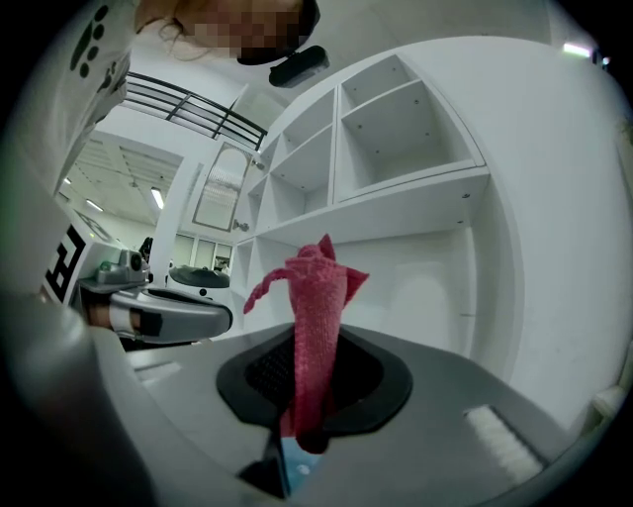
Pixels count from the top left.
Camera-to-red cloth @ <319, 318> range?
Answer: 8 cm.
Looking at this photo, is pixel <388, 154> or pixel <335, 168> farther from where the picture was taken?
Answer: Pixel <388, 154>.
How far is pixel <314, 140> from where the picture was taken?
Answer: 45 cm.
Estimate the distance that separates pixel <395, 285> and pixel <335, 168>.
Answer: 36 cm.
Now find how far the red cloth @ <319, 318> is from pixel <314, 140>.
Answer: 56 cm.
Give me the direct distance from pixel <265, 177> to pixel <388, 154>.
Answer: 56 cm.
